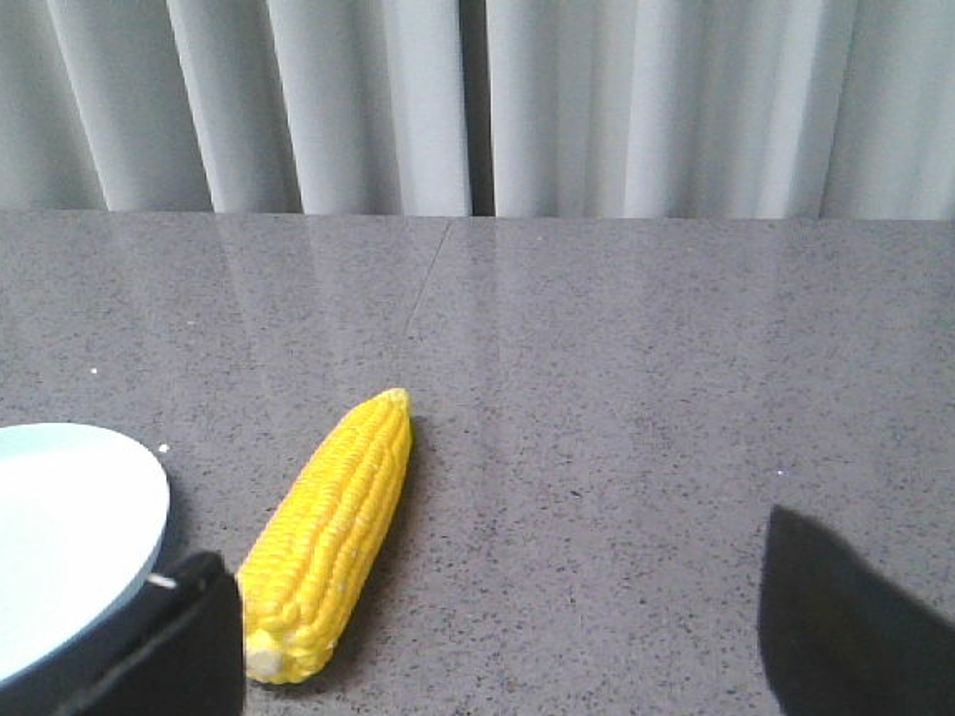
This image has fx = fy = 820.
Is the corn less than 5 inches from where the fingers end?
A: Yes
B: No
B
